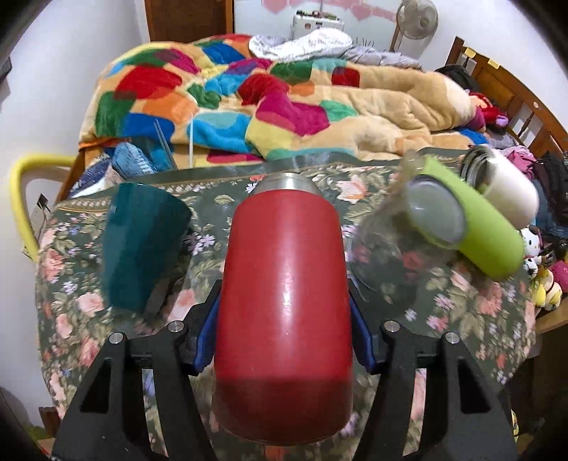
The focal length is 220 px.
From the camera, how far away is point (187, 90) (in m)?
0.427

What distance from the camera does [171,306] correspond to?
0.159m

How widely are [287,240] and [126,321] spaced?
19.0 centimetres

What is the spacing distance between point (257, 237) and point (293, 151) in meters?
0.313

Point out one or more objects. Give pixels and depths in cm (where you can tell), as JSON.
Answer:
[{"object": "clear glass", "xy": [401, 244]}, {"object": "red cup", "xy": [284, 312], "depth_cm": 7.0}, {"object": "teal cup", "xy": [138, 244], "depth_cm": 12.0}, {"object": "flowered tablecloth", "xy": [461, 312], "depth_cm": 16.0}]

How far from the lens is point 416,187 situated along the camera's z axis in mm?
119

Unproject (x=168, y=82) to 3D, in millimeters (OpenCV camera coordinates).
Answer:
(-285, -358, 387)

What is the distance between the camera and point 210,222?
0.196m

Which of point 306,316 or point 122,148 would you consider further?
point 122,148

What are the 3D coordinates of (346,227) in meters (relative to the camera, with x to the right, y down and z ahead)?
(0.056, 0.000, 0.195)

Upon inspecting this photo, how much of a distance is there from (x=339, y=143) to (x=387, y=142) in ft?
0.441

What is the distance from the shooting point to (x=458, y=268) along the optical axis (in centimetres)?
18.2

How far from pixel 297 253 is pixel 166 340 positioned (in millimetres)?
61

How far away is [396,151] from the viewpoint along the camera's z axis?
41.4 cm

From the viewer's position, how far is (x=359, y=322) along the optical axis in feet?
0.259

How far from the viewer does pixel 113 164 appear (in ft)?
1.139

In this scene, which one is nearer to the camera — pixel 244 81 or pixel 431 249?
pixel 431 249
